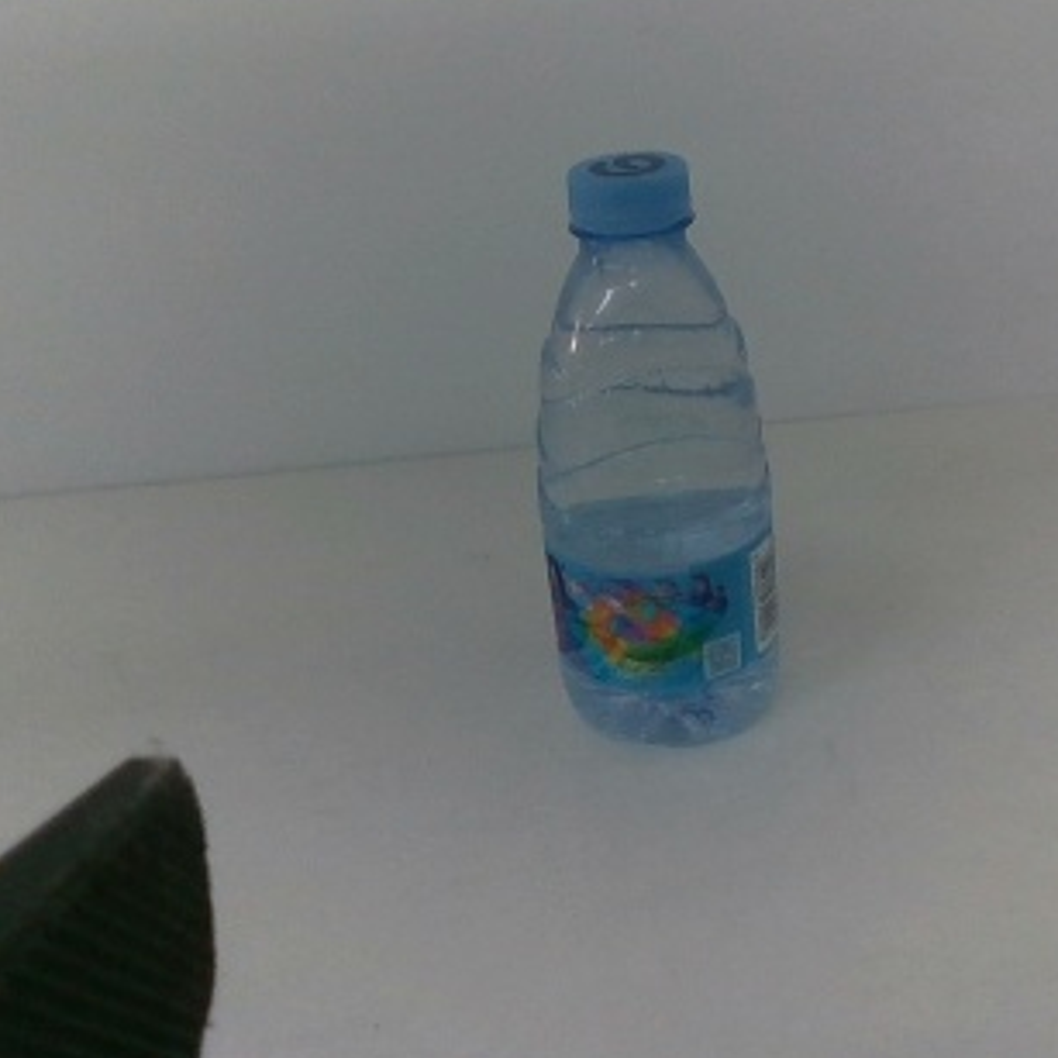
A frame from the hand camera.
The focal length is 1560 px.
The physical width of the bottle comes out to 6.1 cm.
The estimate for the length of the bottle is 16.4 cm.
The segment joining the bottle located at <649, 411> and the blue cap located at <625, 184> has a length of 5.9 cm.
